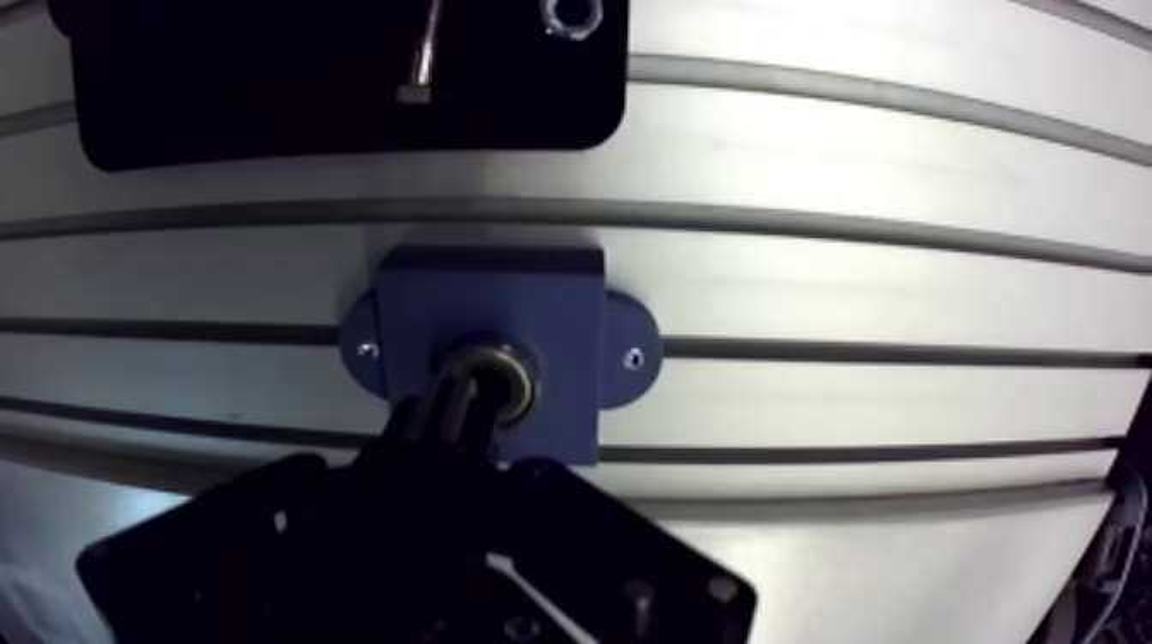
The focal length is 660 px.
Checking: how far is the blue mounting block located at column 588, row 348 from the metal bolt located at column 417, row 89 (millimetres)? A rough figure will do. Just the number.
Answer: 98
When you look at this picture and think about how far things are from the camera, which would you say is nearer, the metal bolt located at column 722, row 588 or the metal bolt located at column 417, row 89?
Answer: metal bolt located at column 722, row 588
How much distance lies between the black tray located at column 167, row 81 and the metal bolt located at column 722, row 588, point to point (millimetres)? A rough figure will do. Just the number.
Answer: 229
